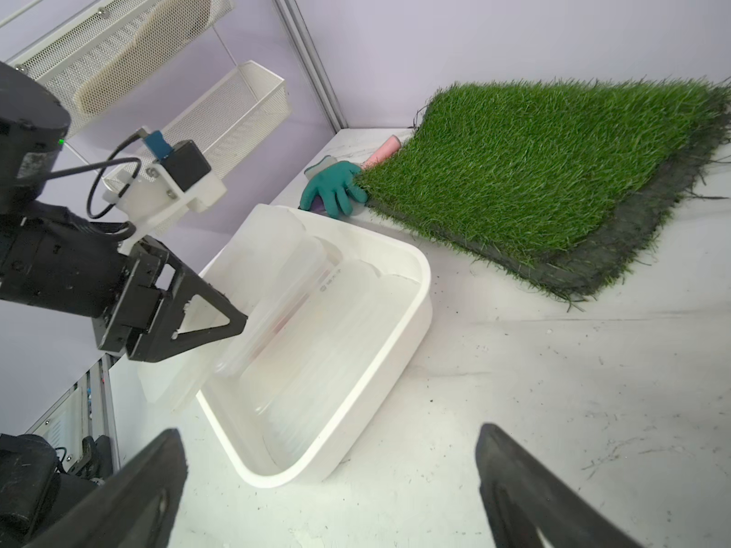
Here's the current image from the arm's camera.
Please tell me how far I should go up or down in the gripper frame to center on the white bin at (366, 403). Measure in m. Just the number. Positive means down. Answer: +0.13
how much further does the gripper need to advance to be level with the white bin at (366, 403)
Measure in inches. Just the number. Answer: 5
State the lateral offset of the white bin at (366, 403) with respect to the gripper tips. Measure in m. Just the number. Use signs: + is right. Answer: +0.03
